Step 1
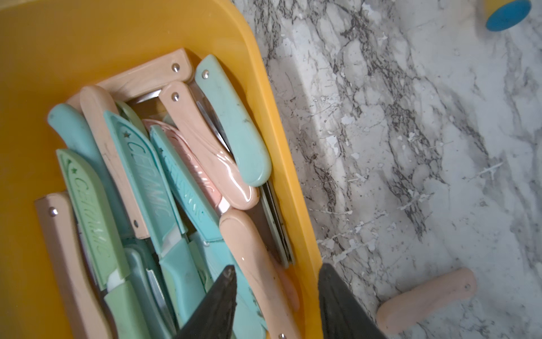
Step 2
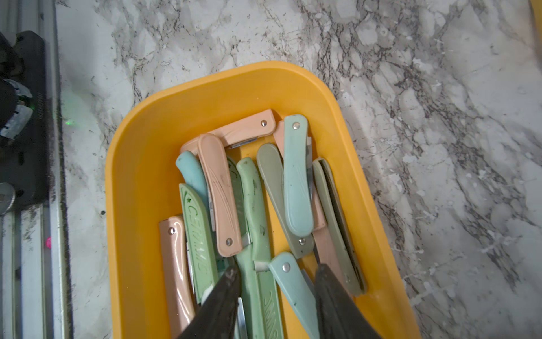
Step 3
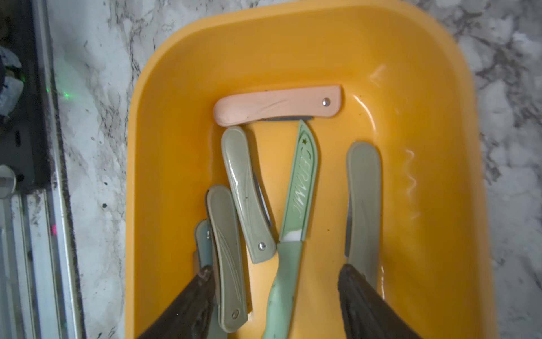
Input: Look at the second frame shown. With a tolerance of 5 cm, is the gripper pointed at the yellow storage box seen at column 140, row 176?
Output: no
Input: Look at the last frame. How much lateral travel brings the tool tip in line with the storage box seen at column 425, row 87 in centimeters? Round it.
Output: 8 cm to the right
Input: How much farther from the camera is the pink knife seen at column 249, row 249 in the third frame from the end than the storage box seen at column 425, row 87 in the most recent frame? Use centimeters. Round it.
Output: 3 cm
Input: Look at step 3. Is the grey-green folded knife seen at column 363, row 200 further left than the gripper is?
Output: no
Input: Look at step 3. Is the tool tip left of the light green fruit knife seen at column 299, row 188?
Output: yes
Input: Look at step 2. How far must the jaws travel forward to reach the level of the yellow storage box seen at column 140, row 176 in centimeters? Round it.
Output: 7 cm
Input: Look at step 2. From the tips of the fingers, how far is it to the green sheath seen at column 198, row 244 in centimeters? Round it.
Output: 8 cm
